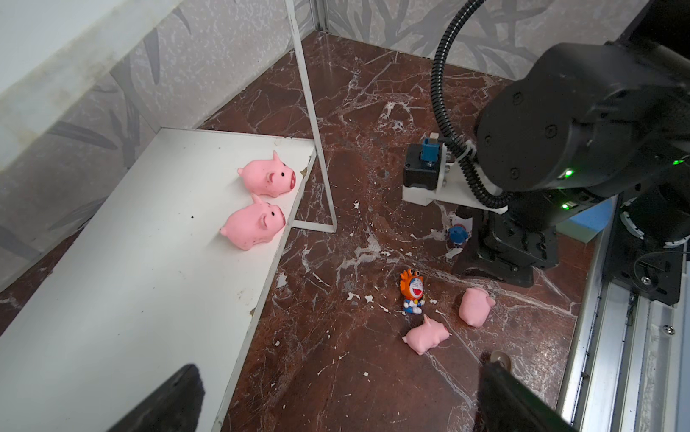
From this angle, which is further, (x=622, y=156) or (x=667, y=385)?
(x=667, y=385)

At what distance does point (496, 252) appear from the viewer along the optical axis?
0.832 ft

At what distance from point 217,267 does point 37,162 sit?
17.71 inches

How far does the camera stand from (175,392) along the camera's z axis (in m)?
0.080

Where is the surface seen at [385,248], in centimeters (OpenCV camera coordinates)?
(5.7, 4.4, 41.2)

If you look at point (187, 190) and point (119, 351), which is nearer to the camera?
point (119, 351)

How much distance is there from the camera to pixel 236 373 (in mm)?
195

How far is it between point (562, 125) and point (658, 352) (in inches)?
13.49

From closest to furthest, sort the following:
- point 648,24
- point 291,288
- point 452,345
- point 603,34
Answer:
1. point 648,24
2. point 452,345
3. point 291,288
4. point 603,34

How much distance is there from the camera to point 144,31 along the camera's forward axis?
0.337 feet

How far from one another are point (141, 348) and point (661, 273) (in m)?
0.546

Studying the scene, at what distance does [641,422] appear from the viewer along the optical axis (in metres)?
0.284

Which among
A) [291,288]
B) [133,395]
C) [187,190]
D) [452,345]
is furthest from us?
[291,288]

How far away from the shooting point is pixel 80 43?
84 mm

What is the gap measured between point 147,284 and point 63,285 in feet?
0.249

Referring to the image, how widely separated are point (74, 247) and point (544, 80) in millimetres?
378

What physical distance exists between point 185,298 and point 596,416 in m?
0.408

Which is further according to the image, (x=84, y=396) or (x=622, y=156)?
(x=84, y=396)

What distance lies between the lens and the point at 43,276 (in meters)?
0.445

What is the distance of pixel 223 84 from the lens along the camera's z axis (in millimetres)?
663

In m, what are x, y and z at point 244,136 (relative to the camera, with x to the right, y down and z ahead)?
(-0.112, -0.083, 0.318)

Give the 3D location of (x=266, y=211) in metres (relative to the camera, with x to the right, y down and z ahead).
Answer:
(-0.063, -0.003, 0.229)

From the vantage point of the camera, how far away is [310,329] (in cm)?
36.2
